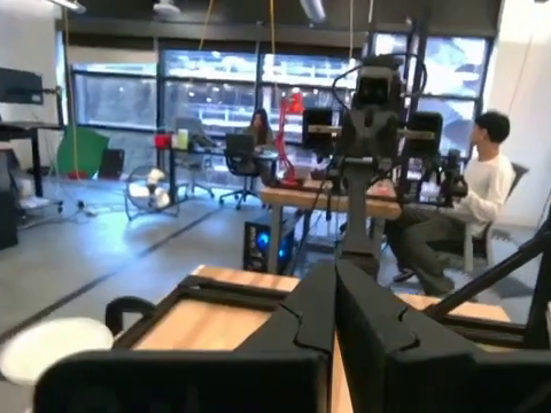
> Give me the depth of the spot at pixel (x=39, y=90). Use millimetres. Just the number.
3911
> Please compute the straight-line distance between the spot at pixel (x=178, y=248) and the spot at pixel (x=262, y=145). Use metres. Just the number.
1.790
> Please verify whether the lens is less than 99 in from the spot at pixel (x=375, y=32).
No
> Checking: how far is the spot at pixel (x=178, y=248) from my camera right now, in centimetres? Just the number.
353.6
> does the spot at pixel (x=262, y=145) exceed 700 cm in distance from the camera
No
